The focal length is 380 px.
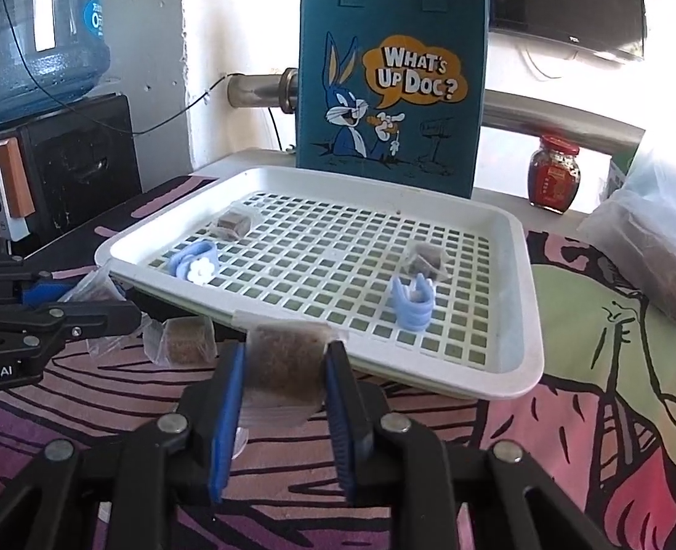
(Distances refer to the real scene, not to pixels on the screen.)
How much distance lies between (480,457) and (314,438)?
0.120 m

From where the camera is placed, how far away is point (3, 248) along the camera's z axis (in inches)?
16.69

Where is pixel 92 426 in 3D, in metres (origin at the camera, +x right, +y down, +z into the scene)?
(-0.130, 0.086, 0.162)

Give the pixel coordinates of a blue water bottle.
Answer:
(30, 4)

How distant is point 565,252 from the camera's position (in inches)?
14.17

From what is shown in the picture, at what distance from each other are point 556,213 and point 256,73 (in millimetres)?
599

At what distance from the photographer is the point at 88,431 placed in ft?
0.522

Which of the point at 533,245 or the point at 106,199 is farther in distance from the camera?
the point at 106,199

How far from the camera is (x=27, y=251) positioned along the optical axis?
15.90 inches

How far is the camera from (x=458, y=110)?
43.2cm

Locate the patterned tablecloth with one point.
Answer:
(596, 392)

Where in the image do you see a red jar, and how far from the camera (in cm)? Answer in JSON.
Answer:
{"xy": [555, 173], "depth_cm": 45.5}

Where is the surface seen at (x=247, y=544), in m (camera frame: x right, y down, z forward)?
(-0.033, 0.115, 0.127)

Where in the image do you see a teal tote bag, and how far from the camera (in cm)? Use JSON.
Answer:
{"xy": [390, 84], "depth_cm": 45.4}

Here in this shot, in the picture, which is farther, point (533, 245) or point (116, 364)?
point (533, 245)

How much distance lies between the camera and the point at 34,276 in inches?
6.02

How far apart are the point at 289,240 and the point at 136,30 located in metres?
0.474

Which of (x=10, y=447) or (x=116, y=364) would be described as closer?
(x=10, y=447)

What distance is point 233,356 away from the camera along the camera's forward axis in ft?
0.352

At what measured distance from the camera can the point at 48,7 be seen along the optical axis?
0.919ft

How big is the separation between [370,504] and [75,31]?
57.8 centimetres
